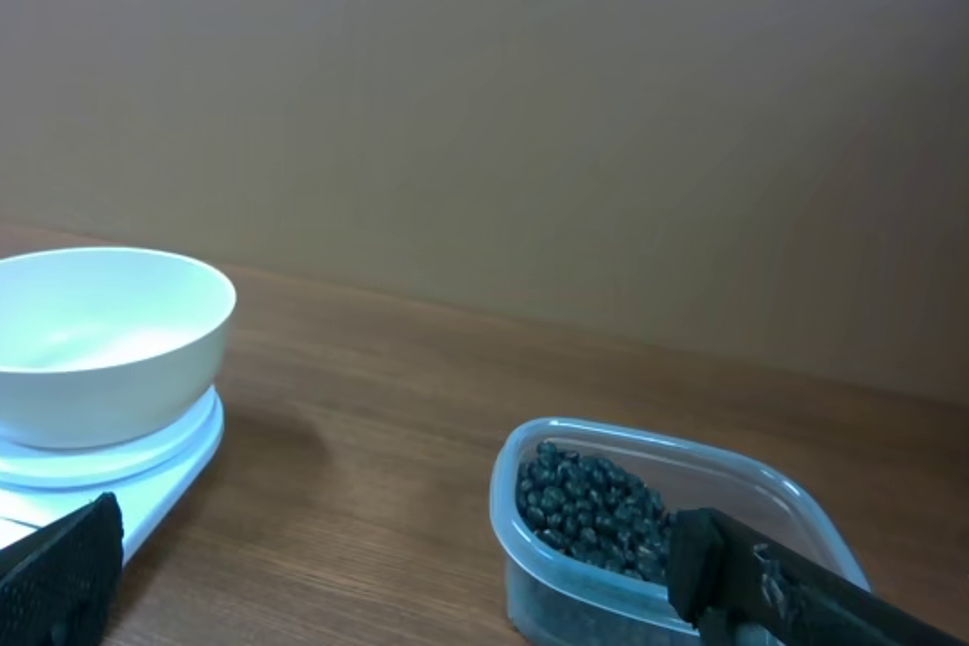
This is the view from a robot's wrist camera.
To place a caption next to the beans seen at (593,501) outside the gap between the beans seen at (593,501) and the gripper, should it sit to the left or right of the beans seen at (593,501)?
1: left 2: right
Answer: 2
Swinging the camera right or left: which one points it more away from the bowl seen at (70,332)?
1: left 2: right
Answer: 2
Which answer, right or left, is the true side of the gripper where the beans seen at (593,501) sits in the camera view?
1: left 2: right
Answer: 2
